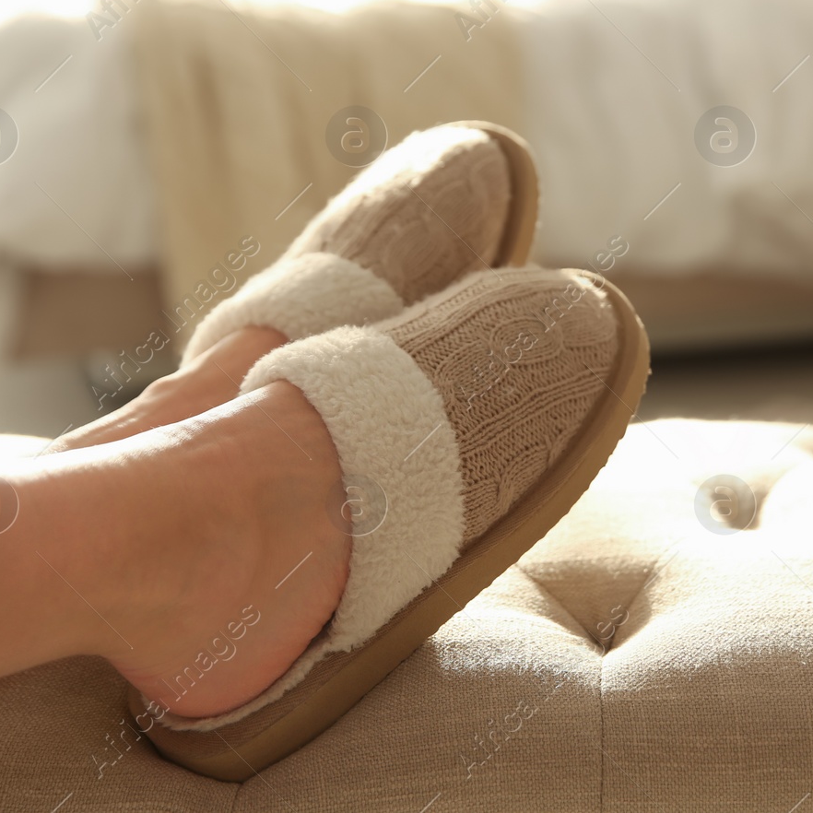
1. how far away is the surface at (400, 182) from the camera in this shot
882 mm.
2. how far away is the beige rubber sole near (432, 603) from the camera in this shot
694 mm.
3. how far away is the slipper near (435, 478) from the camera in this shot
696 mm.
